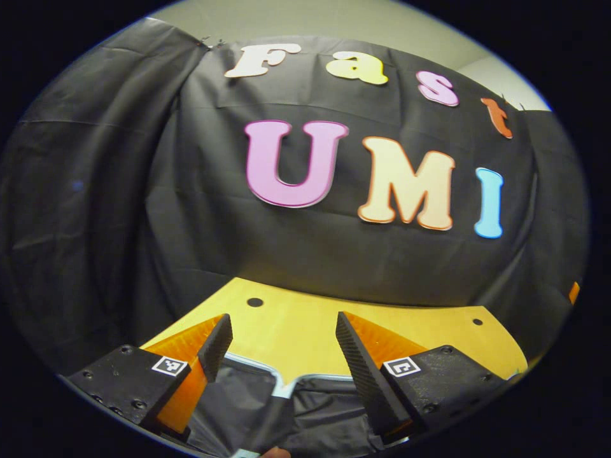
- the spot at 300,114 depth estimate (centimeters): 55.1
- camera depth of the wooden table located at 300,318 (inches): 20.7
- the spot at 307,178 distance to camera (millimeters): 581
